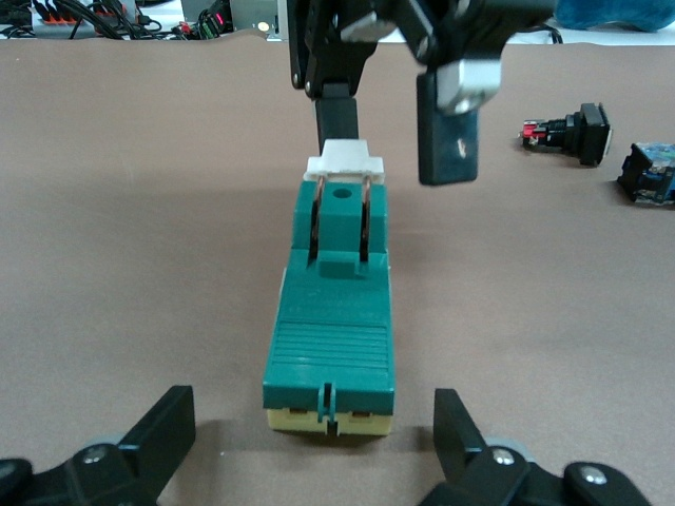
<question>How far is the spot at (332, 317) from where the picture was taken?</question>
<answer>~15.3cm</answer>
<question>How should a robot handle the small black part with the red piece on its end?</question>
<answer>Grip it gently by its black body and avoid squeezing or bending the red end.</answer>
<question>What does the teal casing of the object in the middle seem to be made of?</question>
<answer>Hard plastic</answer>
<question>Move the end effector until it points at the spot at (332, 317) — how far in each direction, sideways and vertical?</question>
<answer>right by 0.7cm; up by 4.1cm</answer>
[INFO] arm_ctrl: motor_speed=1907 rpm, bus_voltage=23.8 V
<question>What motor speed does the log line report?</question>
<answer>1907 rpm</answer>
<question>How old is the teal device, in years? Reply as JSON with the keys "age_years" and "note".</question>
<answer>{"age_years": null, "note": "The photo can't show how old the device is."}</answer>
